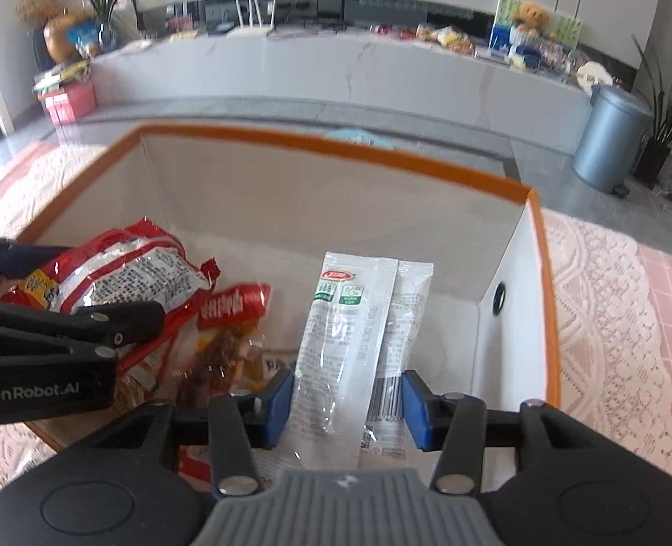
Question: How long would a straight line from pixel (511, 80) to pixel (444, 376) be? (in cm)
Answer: 137.9cm.

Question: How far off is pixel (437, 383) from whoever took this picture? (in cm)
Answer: 23.3cm.

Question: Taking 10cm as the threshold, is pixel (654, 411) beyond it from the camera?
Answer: Yes.

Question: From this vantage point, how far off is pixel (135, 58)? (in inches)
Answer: 55.3in.

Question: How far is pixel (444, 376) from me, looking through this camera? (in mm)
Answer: 236mm.

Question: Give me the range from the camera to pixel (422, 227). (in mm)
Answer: 239mm.

